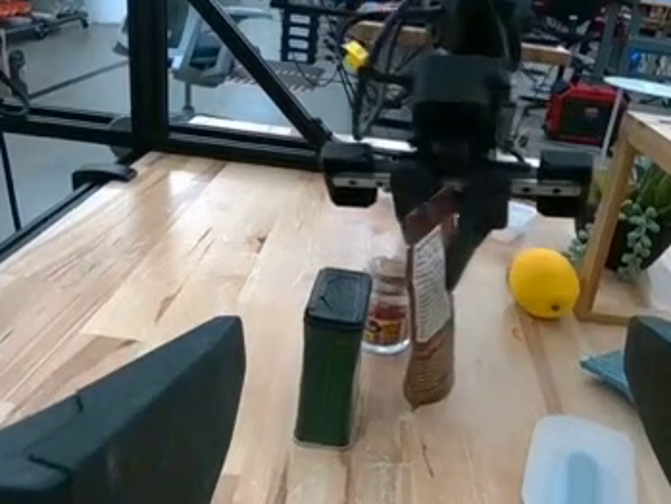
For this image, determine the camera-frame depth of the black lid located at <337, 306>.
approx. 32.1 cm
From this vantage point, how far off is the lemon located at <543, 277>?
approx. 48.2 cm
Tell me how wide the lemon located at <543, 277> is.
approx. 5.4 cm
